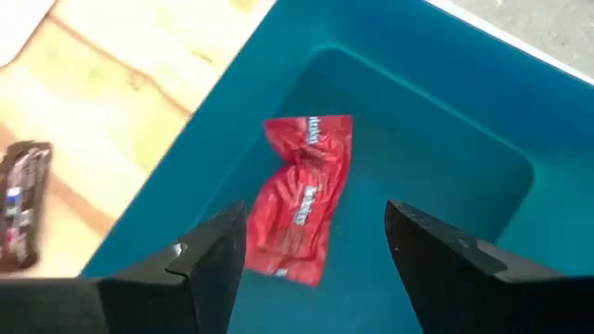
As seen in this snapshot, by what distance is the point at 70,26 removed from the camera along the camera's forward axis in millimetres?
247

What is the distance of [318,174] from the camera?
0.19 metres

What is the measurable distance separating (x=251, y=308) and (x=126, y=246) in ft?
0.29

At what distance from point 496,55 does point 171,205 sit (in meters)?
0.18

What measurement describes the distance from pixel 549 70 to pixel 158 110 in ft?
0.77

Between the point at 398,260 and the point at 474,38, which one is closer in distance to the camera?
the point at 398,260

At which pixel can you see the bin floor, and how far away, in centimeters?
(418, 139), 20.0 centimeters

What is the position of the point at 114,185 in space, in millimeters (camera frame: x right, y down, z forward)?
(-133, 15, 221)

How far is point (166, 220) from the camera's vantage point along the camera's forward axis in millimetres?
180

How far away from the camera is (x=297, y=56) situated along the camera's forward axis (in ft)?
0.66

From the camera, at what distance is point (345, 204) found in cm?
20.0

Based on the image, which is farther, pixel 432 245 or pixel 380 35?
pixel 380 35

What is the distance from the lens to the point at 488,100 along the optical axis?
16.9 cm

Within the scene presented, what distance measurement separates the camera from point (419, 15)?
146mm

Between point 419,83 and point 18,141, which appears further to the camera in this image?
point 18,141

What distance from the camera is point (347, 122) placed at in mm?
190

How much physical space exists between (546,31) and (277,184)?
208 millimetres

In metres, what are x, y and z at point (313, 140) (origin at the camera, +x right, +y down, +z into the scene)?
(0.011, -0.015, 0.190)
